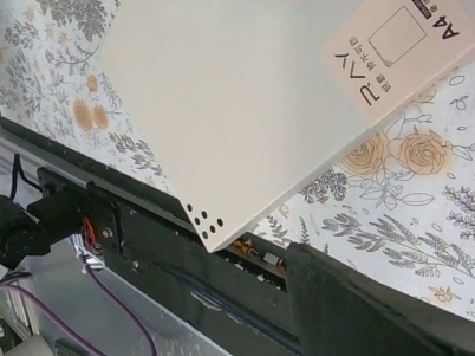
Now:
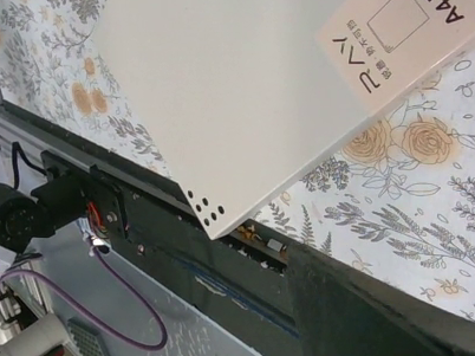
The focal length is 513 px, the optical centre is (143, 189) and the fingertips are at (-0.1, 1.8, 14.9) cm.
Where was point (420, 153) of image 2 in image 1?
[416, 164]
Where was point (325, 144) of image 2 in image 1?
[325, 156]
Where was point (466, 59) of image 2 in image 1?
[459, 74]
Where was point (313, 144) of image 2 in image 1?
[313, 156]
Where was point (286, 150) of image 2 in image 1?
[286, 162]
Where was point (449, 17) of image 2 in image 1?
[445, 33]
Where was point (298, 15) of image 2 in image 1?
[302, 33]
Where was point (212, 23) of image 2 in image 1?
[218, 40]
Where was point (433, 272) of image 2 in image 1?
[427, 281]
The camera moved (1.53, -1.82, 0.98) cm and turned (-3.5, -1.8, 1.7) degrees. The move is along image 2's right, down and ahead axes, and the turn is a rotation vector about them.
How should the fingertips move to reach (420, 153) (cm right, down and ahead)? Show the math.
In image 1: (416, 164)
Lens distortion: small
With the camera's turn undone = (416, 164) rotated by (3.5, 1.8, -1.7) degrees = (437, 123)
Shift in y = 123 - 153 = -30 px
Pixels from centre = 123 - 189 = -66 px
Depth = (focal length * move down - pixels from centre * move ahead) / shift = (513 * (-1.82) - (-66) * 0.98) / (-30) = (-933.66 - (-64.68)) / (-30) = -868.98 / (-30) = 29.0 cm
Right of the camera ≈ 15.8 cm
Down from the camera ≈ -2.1 cm
From the fingertips = (right, down, depth) - fingertips = (15.8, -2.1, 29.0) - (-0.1, 1.8, 14.9) = (15.9, -3.9, 14.1) cm
Between the fingers? no
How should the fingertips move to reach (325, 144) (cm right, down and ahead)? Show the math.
In image 1: (325, 156)
Lens distortion: small
With the camera's turn undone = (325, 156) rotated by (3.5, 1.8, -1.7) degrees = (343, 118)
Shift in y = 118 - 144 = -26 px
Pixels from centre = 118 - 189 = -71 px
Depth = (focal length * move down - pixels from centre * move ahead) / shift = (513 * (-1.82) - (-71) * 0.98) / (-26) = (-933.66 - (-69.58)) / (-26) = -864.08 / (-26) = 33.2 cm
Right of the camera = (x - centre x) * depth / focal length = (325 - 143) * 33.2 / 513 = 11.8 cm
Down from the camera = (y - centre y) * depth / focal length = (144 - 189) * 33.2 / 513 = -2.9 cm
From the fingertips = (right, down, depth) - fingertips = (11.8, -2.9, 33.2) - (-0.1, 1.8, 14.9) = (11.9, -4.7, 18.3) cm
Between the fingers? no
